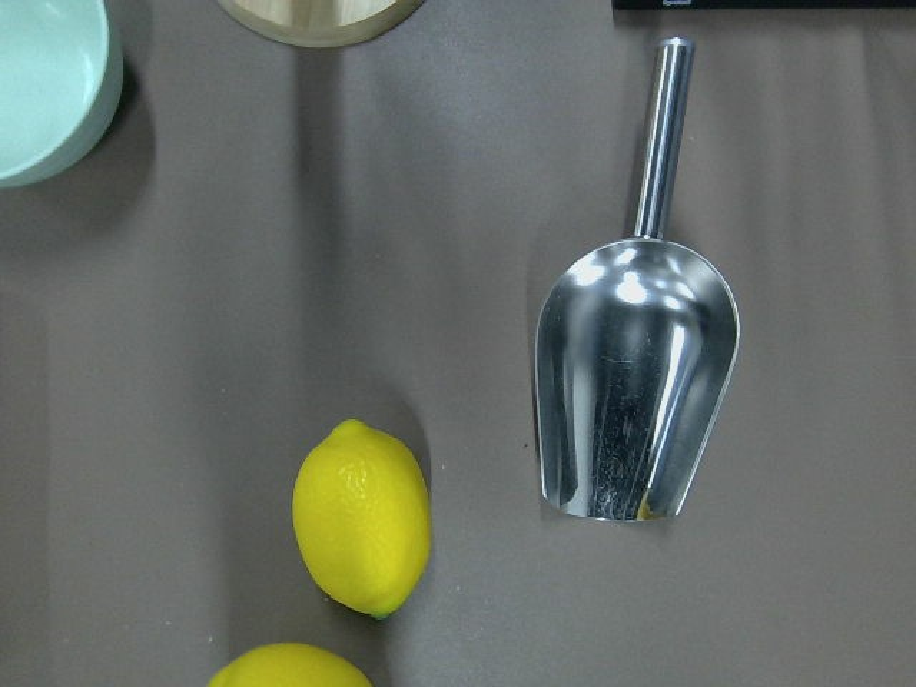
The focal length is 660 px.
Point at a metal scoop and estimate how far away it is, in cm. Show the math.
Pixel: (637, 325)
Edges: (578, 261), (736, 310)
Size in pixels = √((736 - 578)² + (310 - 261)²) = 165 px
True size ≈ 7.9 cm
Depth = focal length · true size / size in pixels = 660 · 7.9 / 165 = 31.6 cm
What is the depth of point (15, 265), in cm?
36.0
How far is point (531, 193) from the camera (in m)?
0.360
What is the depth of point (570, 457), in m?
0.339
